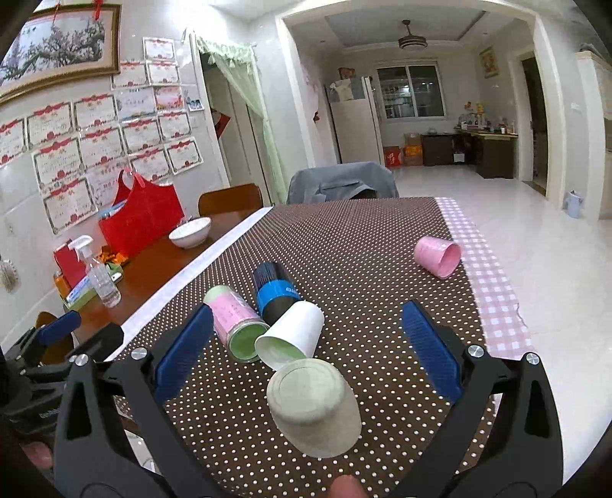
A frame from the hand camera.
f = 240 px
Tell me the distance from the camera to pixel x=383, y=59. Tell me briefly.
Depth: 3.58 m.
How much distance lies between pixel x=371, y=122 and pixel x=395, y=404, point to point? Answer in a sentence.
My estimate is 3.85 m.
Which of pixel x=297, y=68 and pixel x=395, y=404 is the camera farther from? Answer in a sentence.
Pixel x=297, y=68 is further away.
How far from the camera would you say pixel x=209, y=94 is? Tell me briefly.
Approximately 2.10 m.
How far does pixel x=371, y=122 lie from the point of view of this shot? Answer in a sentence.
It's roughly 3.34 m from the lens.
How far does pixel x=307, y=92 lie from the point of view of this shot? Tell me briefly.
Depth: 2.43 m.
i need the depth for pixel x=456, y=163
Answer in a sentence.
Pixel x=456, y=163 sits about 3.77 m away.
